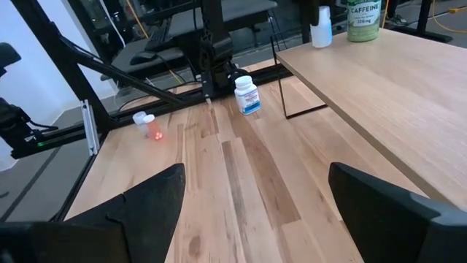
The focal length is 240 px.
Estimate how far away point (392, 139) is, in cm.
20.2
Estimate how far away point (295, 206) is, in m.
0.339
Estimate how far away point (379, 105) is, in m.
0.245
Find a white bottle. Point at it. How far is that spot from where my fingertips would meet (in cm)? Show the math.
Where the fingertips would meet: pixel (260, 172), depth ≈ 10.9 cm
White bottle: pixel (246, 96), depth ≈ 54.6 cm
Forward = object depth - fingertip depth = 54.6 - 10.9 = 43.7 cm
Right of the fingertips ≈ 1.1 cm
Down from the fingertips ≈ -10.2 cm
Distance = √(forward² + right² + down²) = √(43.7² + 1.1² + (-10.2)²) = 44.9 cm
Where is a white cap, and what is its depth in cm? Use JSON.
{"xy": [148, 119], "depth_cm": 55.3}
